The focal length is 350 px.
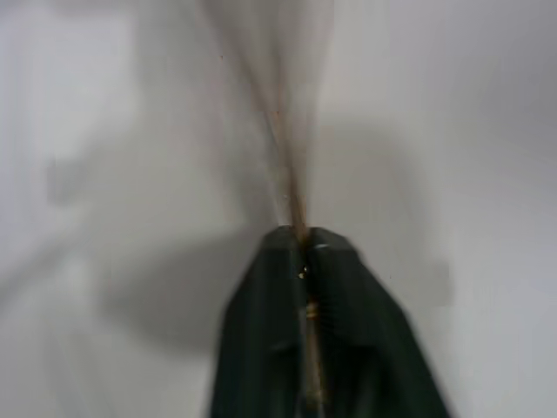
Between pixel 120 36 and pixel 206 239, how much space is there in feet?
0.275

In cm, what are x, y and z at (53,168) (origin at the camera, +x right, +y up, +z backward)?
(-8.3, 1.6, -12.7)

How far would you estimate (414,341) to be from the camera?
0.211ft

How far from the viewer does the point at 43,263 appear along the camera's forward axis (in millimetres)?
127

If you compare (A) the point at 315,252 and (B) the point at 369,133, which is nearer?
(A) the point at 315,252

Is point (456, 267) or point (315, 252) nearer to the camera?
point (315, 252)

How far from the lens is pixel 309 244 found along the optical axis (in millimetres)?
88

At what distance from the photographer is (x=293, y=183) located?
0.374 feet

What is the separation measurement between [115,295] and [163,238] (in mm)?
27

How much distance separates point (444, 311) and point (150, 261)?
104 mm

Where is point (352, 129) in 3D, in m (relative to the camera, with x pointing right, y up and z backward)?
(0.026, 0.028, -0.117)

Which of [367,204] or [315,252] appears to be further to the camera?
[367,204]

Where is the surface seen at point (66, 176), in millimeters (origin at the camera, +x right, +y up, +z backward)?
(-78, 13, -127)

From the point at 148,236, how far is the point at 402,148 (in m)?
0.095

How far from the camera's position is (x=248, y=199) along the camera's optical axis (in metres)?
0.119

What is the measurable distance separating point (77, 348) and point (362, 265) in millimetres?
110

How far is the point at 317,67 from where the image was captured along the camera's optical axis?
0.384 feet

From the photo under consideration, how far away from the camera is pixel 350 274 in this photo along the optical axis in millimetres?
73

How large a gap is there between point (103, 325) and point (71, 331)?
0.013 meters

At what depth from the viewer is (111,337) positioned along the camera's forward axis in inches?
4.82

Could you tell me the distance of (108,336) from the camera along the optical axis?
0.123 m
